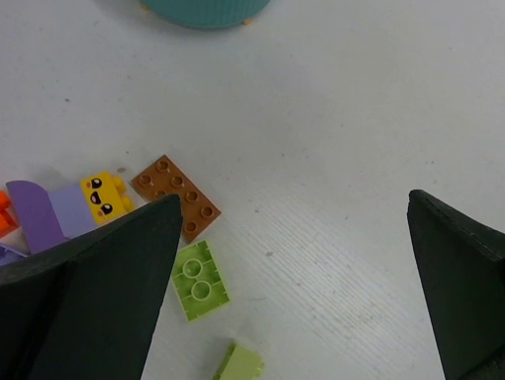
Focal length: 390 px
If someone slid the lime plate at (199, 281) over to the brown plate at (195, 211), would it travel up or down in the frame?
up
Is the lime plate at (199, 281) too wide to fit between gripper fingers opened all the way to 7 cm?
no
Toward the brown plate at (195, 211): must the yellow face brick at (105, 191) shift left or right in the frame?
right
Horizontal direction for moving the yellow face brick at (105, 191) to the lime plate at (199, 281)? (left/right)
right
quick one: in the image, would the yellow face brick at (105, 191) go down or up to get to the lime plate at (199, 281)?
down
